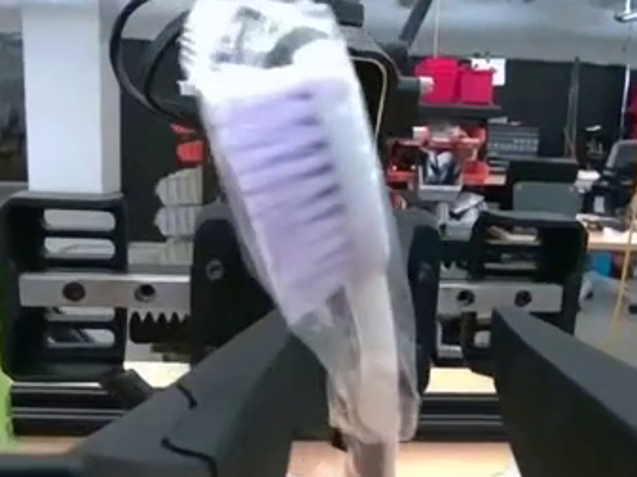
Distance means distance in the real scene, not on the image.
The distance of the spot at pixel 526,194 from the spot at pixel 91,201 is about 7 ft.
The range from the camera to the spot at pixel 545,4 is 16 ft.
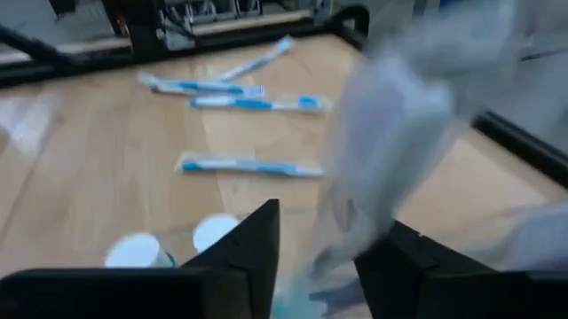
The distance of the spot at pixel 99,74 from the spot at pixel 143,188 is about 1 ft.
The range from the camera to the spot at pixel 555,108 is 6 ft.
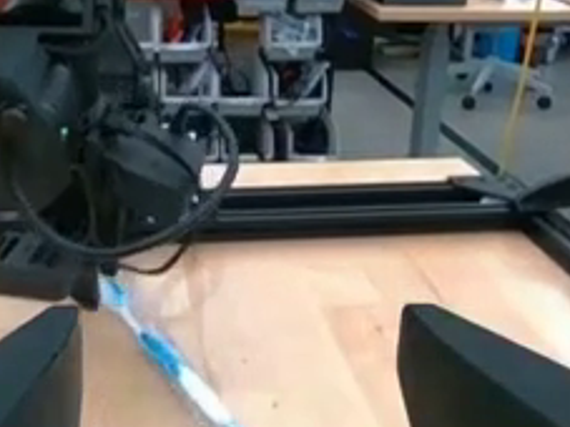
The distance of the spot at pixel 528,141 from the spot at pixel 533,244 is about 10 ft.
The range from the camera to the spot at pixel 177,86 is 7 ft.
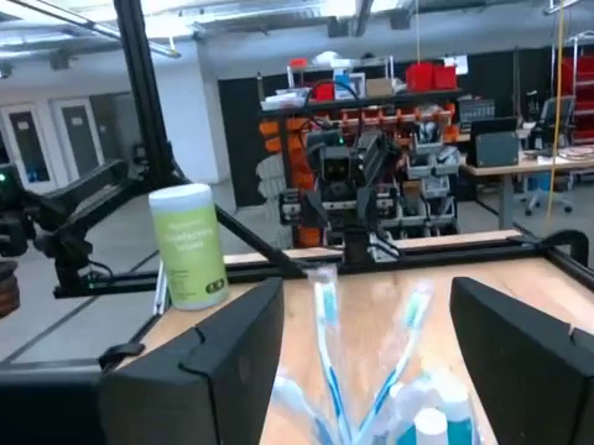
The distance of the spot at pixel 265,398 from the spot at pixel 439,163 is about 8 ft.
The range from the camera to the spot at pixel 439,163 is 7 ft.
